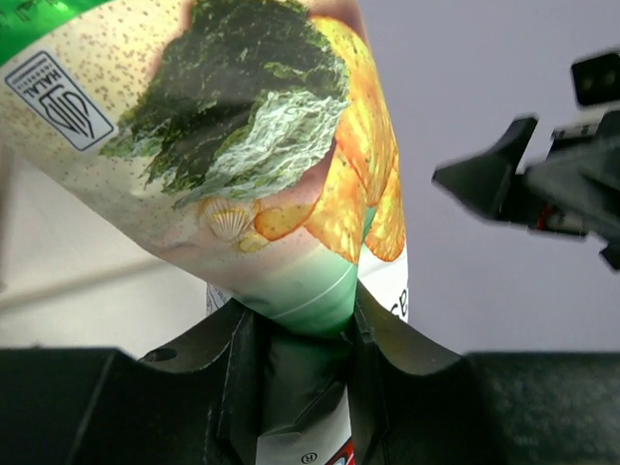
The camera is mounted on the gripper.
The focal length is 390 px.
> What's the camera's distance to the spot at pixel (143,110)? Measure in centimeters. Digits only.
7.9
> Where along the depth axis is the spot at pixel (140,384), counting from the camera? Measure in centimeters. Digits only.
3.8
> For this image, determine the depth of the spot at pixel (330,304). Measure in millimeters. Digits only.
105
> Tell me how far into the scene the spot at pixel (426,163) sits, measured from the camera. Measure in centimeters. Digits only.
74.7
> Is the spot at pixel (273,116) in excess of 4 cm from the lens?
yes
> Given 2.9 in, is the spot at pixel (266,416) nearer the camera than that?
no
